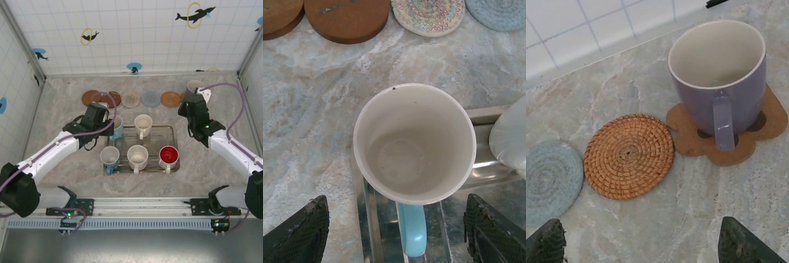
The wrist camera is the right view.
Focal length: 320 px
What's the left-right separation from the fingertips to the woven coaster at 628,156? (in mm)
For the woven coaster at 628,156: 12 mm to the left.
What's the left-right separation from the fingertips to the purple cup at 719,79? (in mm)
For the purple cup at 719,79: 91 mm to the right.
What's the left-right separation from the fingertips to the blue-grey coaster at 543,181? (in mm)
For the blue-grey coaster at 543,181: 112 mm to the left.
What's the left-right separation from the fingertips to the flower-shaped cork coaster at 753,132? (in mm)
For the flower-shaped cork coaster at 753,132: 117 mm to the right.
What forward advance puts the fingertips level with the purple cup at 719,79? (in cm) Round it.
The purple cup at 719,79 is 28 cm ahead.
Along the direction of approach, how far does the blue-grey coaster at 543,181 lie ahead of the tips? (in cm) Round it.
23 cm.
